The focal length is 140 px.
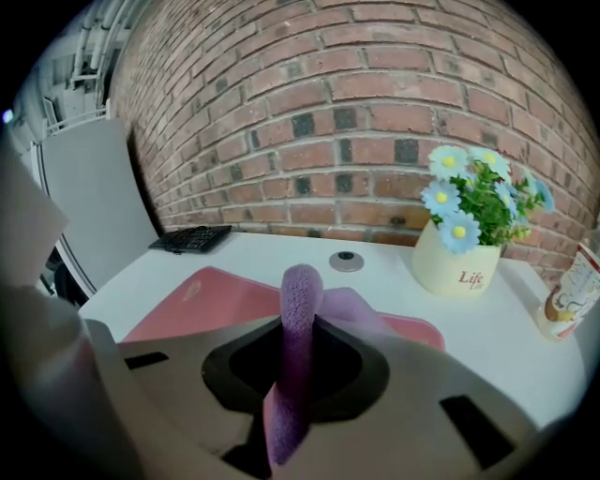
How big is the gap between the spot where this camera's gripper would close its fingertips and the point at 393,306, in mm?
126

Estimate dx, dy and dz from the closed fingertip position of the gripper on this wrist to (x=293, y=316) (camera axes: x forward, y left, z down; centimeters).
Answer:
(-1.8, -0.3, -0.5)

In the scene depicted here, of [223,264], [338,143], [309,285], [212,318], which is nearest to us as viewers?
[309,285]

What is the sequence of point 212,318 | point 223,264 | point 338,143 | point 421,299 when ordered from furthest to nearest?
point 223,264 → point 338,143 → point 212,318 → point 421,299

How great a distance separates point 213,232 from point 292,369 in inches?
15.64

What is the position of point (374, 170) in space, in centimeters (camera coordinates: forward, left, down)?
(21.6, -13.2, -13.1)

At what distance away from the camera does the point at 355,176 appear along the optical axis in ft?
0.769

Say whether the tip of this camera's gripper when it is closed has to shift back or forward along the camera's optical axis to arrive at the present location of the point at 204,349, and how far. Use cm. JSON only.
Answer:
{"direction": "back", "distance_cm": 5.9}

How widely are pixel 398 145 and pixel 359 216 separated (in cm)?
14.8

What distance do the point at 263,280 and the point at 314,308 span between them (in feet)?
0.459

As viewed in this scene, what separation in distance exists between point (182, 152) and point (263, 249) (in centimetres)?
45.5

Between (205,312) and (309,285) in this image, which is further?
(205,312)

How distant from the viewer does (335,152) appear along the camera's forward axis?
22.5 cm

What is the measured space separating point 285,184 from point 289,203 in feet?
0.148

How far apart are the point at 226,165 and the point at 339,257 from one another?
356mm

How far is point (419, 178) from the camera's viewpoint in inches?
7.47

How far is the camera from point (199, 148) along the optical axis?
0.316 metres

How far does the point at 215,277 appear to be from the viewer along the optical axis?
235mm

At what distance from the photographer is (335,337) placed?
7.1cm

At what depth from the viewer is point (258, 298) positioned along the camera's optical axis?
183mm

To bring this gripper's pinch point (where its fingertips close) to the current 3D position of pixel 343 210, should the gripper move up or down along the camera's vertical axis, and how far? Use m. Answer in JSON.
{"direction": "up", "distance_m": 0.123}

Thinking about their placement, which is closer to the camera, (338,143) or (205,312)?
(205,312)

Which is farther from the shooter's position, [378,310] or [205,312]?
[205,312]

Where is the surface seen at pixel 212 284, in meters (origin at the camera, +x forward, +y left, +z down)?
(0.218, 0.151, 0.069)

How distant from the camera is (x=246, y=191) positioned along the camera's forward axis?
1.116ft

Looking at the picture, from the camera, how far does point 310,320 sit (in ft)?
0.293

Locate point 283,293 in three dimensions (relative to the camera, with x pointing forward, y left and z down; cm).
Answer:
(9.9, 1.2, 3.6)
